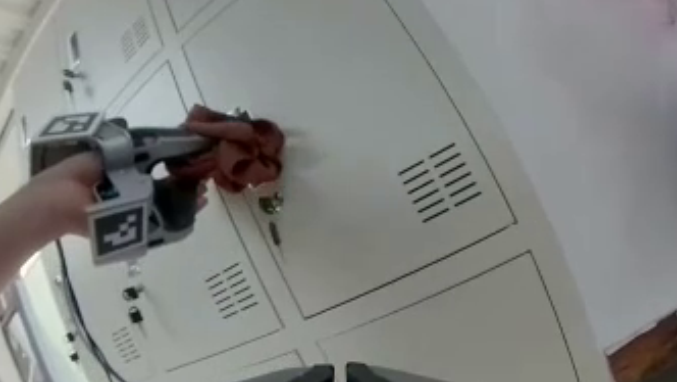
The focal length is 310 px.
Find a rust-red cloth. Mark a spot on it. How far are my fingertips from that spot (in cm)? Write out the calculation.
Where the fingertips would meet: at (311, 362), depth ≈ 10.7 cm
Rust-red cloth: at (245, 160), depth ≈ 33.3 cm
Ahead = object depth - fingertip depth = 33.3 - 10.7 = 22.6 cm
Right of the fingertips ≈ -8.8 cm
Down from the fingertips ≈ -11.6 cm
Distance = √(ahead² + right² + down²) = √(22.6² + (-8.8)² + (-11.6)²) = 26.9 cm
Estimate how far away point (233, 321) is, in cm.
38.9
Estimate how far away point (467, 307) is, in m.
0.297
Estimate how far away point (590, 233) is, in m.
0.614
